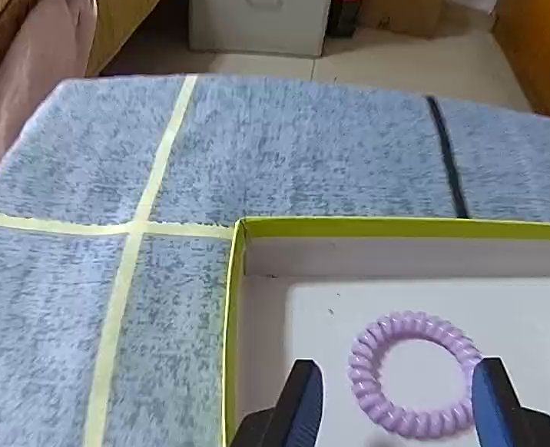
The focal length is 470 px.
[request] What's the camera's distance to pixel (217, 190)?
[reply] Approximately 227 millimeters.
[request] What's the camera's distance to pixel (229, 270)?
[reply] Approximately 158 millimeters.
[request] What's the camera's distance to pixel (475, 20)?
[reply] Approximately 1527 millimeters.
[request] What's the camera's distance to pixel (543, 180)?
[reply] Approximately 242 millimeters.
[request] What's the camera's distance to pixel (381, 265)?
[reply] Approximately 190 millimeters.
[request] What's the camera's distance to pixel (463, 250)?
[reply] Approximately 186 millimeters.
